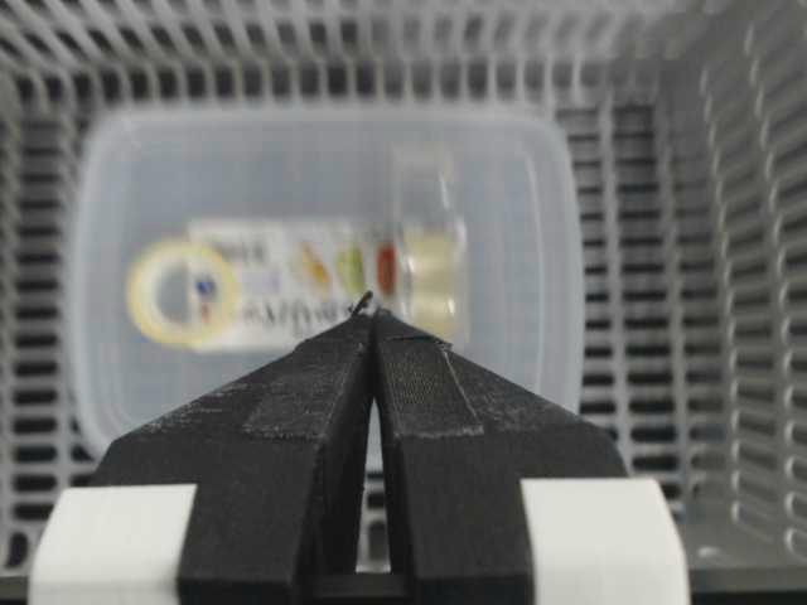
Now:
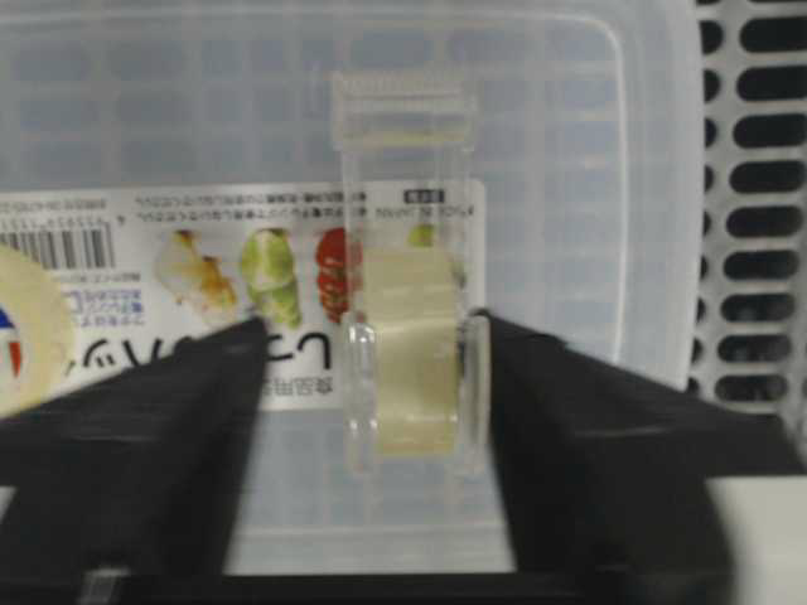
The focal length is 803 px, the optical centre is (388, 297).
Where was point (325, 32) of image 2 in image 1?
[387, 149]
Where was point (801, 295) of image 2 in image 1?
[671, 352]
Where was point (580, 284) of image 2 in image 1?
[520, 287]
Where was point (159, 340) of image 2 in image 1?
[285, 303]
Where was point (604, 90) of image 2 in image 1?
[527, 183]
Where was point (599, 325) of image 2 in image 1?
[532, 312]
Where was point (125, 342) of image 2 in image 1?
[266, 304]
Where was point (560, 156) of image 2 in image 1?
[506, 216]
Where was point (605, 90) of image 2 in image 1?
[528, 183]
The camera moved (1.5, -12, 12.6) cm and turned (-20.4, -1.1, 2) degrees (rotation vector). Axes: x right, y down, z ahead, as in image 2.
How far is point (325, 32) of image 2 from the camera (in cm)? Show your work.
Match in image 1: (387, 149)
Lens distortion: small
Corrected for the turn = (387, 149) rotated by (20.4, 1.1, -2) degrees = (392, -183)
Shift in y = -183 - 32 = -215 px
Pixels from centre = -183 - 297 = -480 px
Depth = (focal length · move down - pixels from centre · move ahead) / shift = (803 · (-12) - (-480) · 12.6) / (-215) = (-9636 - (-6048)) / (-215) = -3588 / (-215) = 16.7 cm
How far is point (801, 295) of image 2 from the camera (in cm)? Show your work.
Match in image 1: (671, 352)
Lens distortion: small
Corrected for the turn = (671, 352) rotated by (20.4, 1.1, -2) degrees = (698, 48)
Shift in y = 48 - 295 = -247 px
Pixels from centre = 48 - 297 = -249 px
Depth = (focal length · move down - pixels from centre · move ahead) / shift = (803 · (-12) - (-249) · 12.6) / (-247) = (-9636 - (-3137.4)) / (-247) = -6498.6 / (-247) = 26.3 cm
